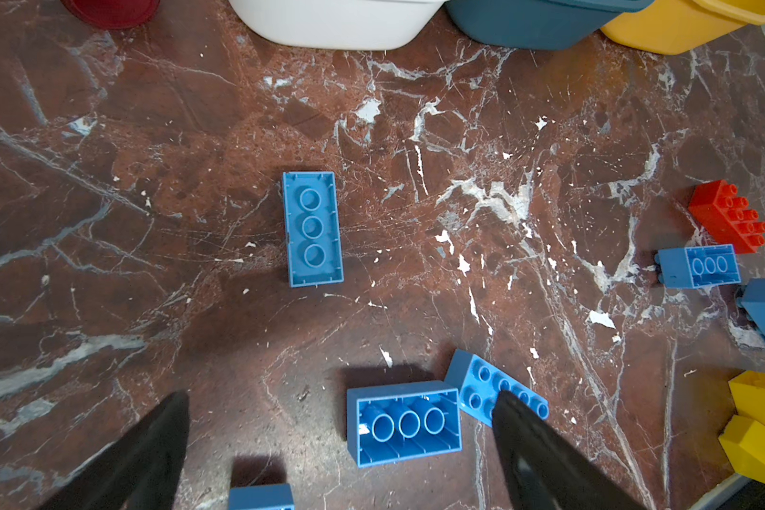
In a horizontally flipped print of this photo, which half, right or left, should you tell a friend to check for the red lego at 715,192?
left
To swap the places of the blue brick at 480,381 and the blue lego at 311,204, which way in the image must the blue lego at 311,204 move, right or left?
right
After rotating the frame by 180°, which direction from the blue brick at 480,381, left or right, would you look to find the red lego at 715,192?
left
